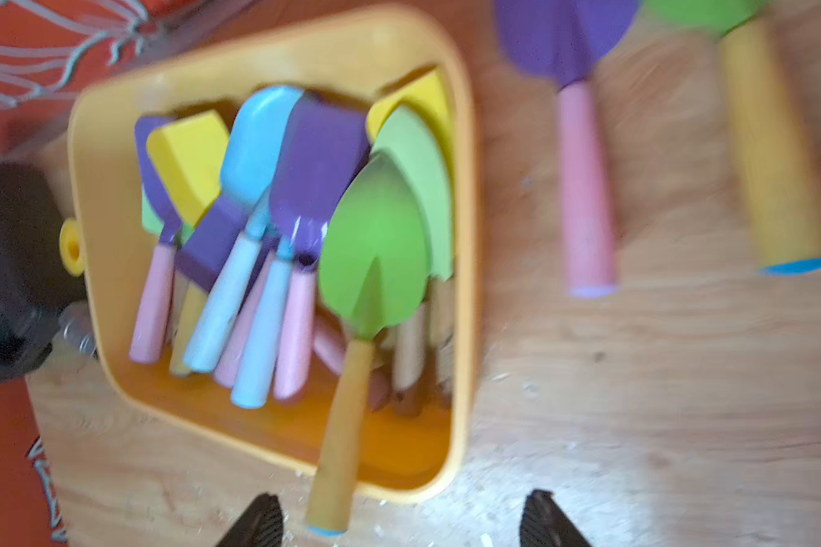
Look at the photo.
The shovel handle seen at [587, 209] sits 0.202 m from the camera.
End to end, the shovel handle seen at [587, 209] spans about 0.103 m.
